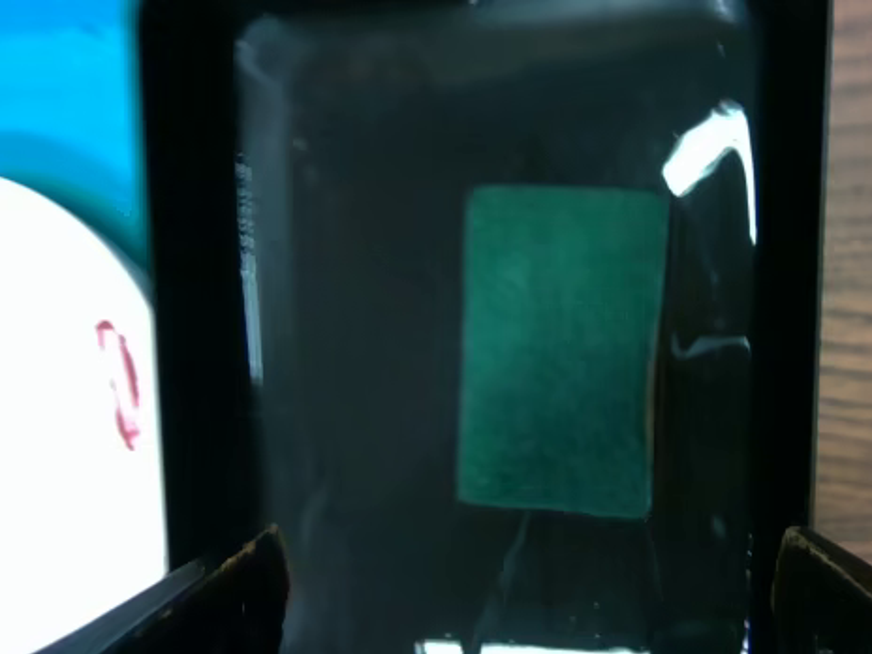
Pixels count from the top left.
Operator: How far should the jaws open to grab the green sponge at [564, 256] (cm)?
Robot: 5.2 centimeters
